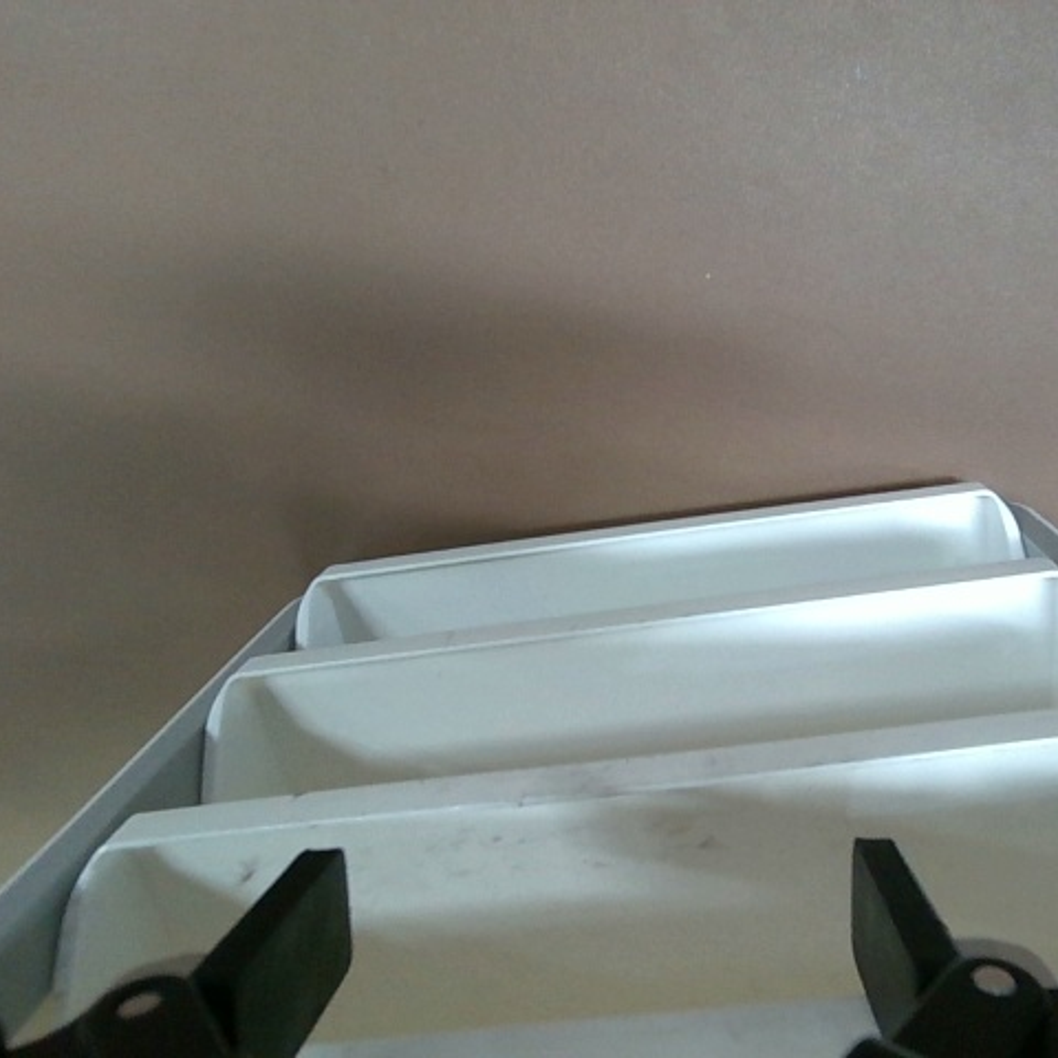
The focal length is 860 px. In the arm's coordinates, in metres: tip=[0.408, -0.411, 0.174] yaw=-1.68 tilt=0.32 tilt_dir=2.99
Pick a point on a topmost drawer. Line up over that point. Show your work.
Topmost drawer: at (688, 560)
Going straight down, the gripper lands at: (613, 768)
Offset right in the picture ≈ 0.019 m
Offset up in the picture ≈ -0.009 m (as if seen from straight overhead; perspective puts the point's pixel above the landing spot)
Picture right, in the arm's axes = (cos(yaw), sin(yaw)) = (cos(-1.68), sin(-1.68)) = (-0.109, -0.994)
Picture up, in the arm's axes = (-sin(yaw), cos(yaw)) = (0.994, -0.109)
Move = offset right × picture right + offset up × picture up = 0.019 × (-0.109, -0.994) + (-0.009) × (0.994, -0.109) = (-0.011, -0.018) m
Goal = tip + move = (0.408, -0.411) + (-0.011, -0.018) = (0.397, -0.429) m
Distance to move = √((-0.011)² + (-0.018)²) = 0.021 m
Lined up to begin with (within 0.02 m)? 0.021 ≥ 0.02, so no
